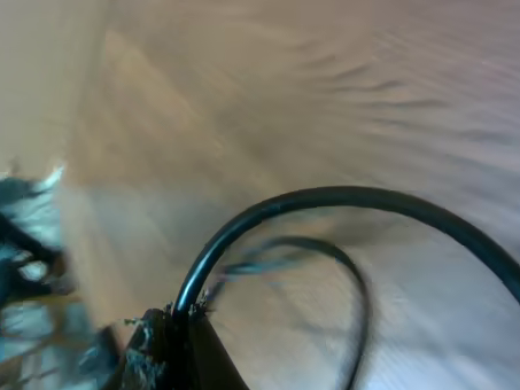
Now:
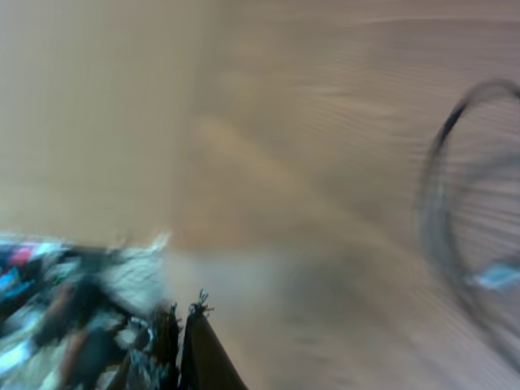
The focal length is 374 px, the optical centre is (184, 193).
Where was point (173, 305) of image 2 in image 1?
[66, 241]
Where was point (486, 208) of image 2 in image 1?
[371, 155]
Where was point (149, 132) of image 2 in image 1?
[44, 44]
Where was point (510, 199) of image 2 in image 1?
[395, 146]
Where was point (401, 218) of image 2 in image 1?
[290, 161]
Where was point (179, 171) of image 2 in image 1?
[80, 95]
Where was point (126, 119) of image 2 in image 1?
[14, 24]
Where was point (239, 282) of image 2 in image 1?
[129, 221]
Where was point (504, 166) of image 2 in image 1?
[396, 111]
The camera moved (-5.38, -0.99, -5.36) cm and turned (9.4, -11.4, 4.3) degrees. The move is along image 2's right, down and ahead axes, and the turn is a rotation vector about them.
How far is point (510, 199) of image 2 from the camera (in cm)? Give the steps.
Match in image 1: (395, 146)
Lens distortion: small
Without the rotation = (395, 146) rotated by (-9.4, 11.4, -4.3) degrees = (501, 185)
Shift in y = 185 - 199 = -14 px
Pixels from centre = 185 - 193 = -8 px
Depth = (focal length × move down - pixels from centre × move ahead) / shift = (374 × (-0.99) - (-8) × (-5.36)) / (-14) = (-370.26 - 42.88) / (-14) = -413.14 / (-14) = 29.5 cm
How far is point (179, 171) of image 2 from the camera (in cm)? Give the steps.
Match in image 1: (80, 95)
Lens distortion: small
Without the rotation = (80, 95) rotated by (-9.4, 11.4, -4.3) degrees = (154, 166)
Shift in x = 154 - 179 = -25 px
Pixels from centre = 154 - 184 = -30 px
Depth = (focal length × move right - pixels from centre × move ahead) / shift = (374 × (-5.38) - (-30) × (-5.36)) / (-25) = (-2012.12 - 160.8) / (-25) = -2172.92 / (-25) = 86.9 cm
